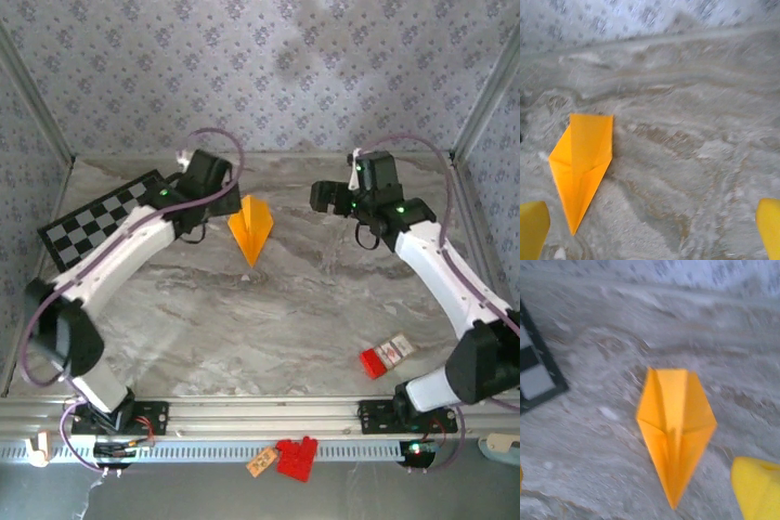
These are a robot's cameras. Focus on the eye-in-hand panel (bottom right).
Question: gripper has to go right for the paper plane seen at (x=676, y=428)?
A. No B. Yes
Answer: B.

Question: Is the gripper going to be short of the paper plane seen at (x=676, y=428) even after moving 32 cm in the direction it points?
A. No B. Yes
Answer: A.

